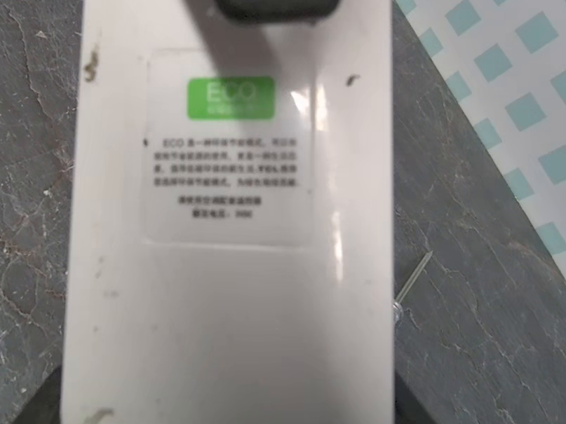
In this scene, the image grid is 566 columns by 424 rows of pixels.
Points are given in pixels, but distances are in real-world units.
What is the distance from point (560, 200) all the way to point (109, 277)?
0.558m

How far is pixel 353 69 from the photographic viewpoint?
7.3 centimetres

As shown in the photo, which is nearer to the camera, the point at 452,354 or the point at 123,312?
the point at 123,312

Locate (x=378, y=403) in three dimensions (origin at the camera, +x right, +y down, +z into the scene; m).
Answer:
(0.013, 0.025, 0.077)

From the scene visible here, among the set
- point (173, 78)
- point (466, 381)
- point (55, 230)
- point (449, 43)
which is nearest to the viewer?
point (173, 78)

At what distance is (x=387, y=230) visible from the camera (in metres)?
0.076

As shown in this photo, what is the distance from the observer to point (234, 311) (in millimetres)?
75

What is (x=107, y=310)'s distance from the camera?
0.075m

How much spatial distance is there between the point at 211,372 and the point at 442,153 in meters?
0.438

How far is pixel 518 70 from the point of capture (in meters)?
0.526

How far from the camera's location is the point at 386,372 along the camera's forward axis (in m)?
0.077

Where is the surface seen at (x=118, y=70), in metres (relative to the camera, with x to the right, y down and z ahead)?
(-0.027, -0.022, 0.073)

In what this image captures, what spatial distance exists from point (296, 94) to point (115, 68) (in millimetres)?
30

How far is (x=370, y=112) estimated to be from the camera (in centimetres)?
7.4

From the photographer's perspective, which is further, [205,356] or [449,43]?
[449,43]

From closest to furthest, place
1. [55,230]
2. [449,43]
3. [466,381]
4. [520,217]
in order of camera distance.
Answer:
1. [55,230]
2. [466,381]
3. [520,217]
4. [449,43]

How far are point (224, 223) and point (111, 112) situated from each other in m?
0.025

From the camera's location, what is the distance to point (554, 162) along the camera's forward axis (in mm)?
530

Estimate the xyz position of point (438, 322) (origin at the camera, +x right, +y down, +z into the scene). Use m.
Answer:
(0.110, 0.071, 0.379)

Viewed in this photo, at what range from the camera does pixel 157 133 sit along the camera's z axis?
0.073 m

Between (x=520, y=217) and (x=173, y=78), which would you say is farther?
(x=520, y=217)

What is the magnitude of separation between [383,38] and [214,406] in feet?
0.194
